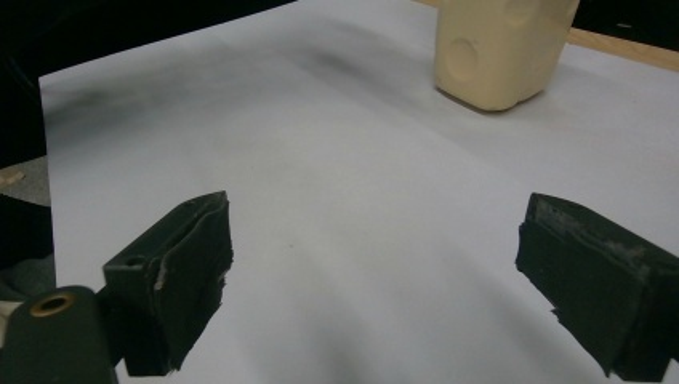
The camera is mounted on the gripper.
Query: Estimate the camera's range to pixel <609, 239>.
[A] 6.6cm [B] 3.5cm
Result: [A]
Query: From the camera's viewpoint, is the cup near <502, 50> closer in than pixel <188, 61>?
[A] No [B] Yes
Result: [B]
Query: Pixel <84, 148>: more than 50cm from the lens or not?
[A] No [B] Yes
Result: [A]
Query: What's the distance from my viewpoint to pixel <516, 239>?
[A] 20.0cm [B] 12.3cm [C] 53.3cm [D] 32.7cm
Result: [A]
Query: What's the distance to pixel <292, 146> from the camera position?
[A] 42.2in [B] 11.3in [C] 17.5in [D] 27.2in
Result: [B]
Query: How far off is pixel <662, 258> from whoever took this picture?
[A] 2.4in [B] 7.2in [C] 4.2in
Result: [A]
